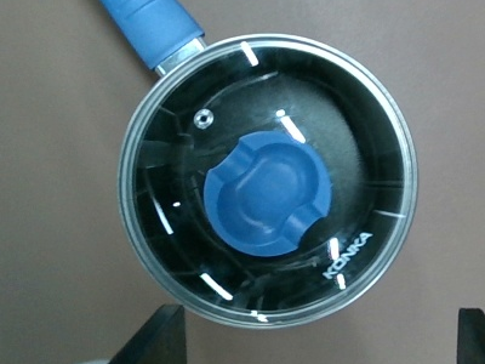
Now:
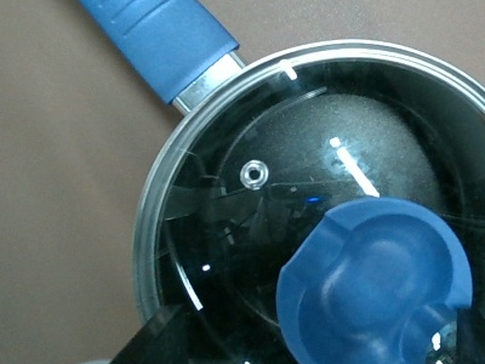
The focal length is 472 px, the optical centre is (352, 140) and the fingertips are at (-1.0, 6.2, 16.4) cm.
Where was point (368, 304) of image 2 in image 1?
[265, 202]
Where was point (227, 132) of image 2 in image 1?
[197, 98]
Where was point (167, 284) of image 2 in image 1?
[145, 213]
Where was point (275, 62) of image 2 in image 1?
[226, 46]
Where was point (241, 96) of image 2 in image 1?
[201, 68]
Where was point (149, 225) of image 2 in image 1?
[128, 159]
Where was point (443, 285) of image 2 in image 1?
[312, 194]
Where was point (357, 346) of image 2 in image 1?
[256, 228]
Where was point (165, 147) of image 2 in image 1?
[144, 100]
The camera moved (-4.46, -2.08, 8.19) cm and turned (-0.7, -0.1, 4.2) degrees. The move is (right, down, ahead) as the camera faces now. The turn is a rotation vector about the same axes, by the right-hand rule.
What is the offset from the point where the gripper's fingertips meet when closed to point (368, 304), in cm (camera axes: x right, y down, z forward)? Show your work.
Same point in image 1: (265, 202)
Lens distortion: small
With the camera's turn undone = (265, 202) rotated by (0.7, 0.1, -4.2) degrees = (271, 202)
Shift in y = 202 - 304 = -102 px
Pixels from centre = 202 - 140 = 62 px
Depth = (focal length * move down - pixels from centre * move ahead) / shift = (472 * (-2.08) - 62 * 8.19) / (-102) = (-981.76 - 507.78) / (-102) = -1489.54 / (-102) = 14.6 cm
Right of the camera = (x - centre x) * depth / focal length = (368 - 352) * 14.6 / 472 = 0.5 cm
Down from the camera = (y - centre y) * depth / focal length = (304 - 140) * 14.6 / 472 = 5.1 cm
From the fingertips = (right, down, depth) - fingertips = (0.5, 5.1, 14.6) - (-1.0, 6.2, 16.4) = (1.5, -1.1, -1.8) cm
Would the fingertips close on that exact spot? maybe
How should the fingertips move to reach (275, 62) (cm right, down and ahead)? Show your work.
Same point in image 1: (226, 46)
Lens distortion: small
With the camera's turn undone = (226, 46) rotated by (0.7, 0.1, -4.2) degrees = (220, 50)
Shift in x = 220 - 275 = -55 px
Pixels from centre = 220 - 352 = -132 px
Depth = (focal length * move right - pixels from centre * move ahead) / shift = (472 * (-4.46) - (-132) * 8.19) / (-55) = (-2105.12 - (-1081.08)) / (-55) = -1024.04 / (-55) = 18.6 cm
Right of the camera = (x - centre x) * depth / focal length = (275 - 352) * 18.6 / 472 = -3.0 cm
Down from the camera = (y - centre y) * depth / focal length = (62 - 140) * 18.6 / 472 = -3.1 cm
From the fingertips = (right, down, depth) - fingertips = (-3.0, -3.1, 18.6) - (-1.0, 6.2, 16.4) = (-2.0, -9.3, 2.2) cm
Would the fingertips close on that exact spot? no
